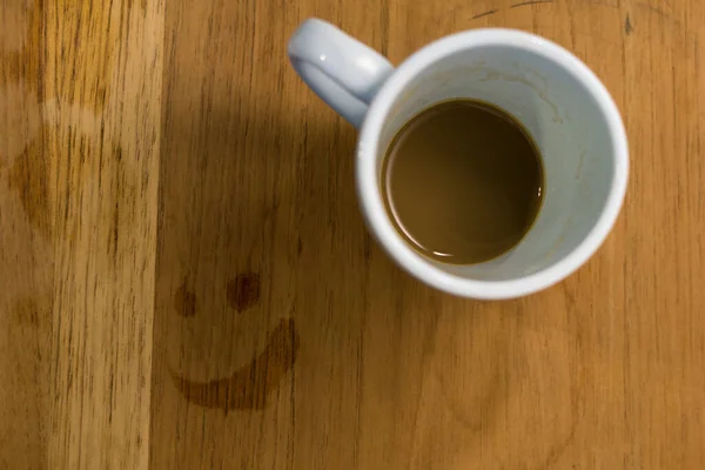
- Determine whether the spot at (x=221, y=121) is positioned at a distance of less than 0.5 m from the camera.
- yes
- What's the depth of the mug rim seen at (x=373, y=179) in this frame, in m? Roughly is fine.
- About 0.29 m from the camera.
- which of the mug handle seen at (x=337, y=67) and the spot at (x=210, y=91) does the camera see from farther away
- The spot at (x=210, y=91) is further away.
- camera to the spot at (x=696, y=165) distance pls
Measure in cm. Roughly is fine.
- The camera is 36 cm from the spot at (x=696, y=165).
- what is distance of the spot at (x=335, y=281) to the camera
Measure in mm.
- 359 mm, roughly.
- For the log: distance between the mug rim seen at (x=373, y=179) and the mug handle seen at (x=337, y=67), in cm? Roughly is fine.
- Somewhere around 4 cm.
